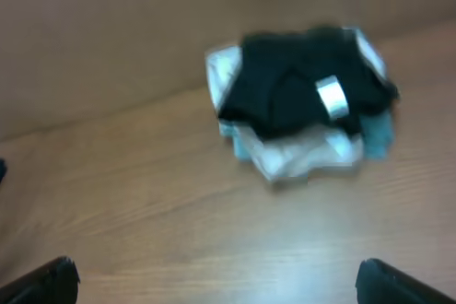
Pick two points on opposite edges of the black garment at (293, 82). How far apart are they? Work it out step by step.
Physical span ≈ 20.2 cm
Edge pixels: (231, 86), (378, 78)
Span in the image = √((378 - 231)² + (86 - 78)²) = 147 px
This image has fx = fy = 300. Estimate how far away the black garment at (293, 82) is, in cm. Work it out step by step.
Depth = focal length × physical span / span in the image = 300 × 20.2 / 147 = 41.2 cm
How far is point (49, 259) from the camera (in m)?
0.57
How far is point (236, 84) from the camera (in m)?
0.42
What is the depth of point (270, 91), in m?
0.41
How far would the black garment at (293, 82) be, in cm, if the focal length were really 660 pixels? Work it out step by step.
Depth = focal length × physical span / span in the image = 660 × 20.2 / 147 = 90.7 cm
